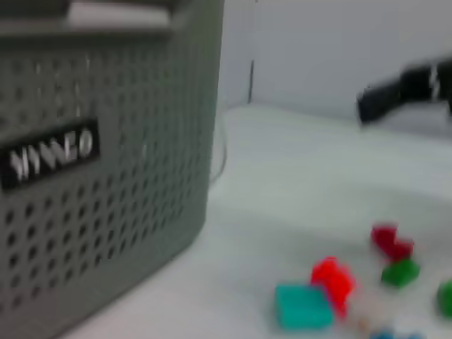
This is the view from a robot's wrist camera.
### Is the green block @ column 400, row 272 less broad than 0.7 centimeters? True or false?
False

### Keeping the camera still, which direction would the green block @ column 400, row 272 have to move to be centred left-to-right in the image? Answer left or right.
left

